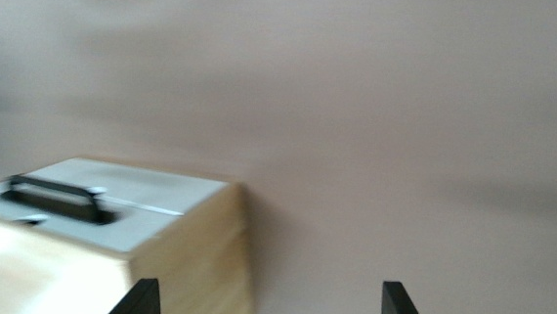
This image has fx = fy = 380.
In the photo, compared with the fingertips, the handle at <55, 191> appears higher.
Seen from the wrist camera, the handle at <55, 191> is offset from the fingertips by 0.292 m to the left.
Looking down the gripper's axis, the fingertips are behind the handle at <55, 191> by 0.307 m.
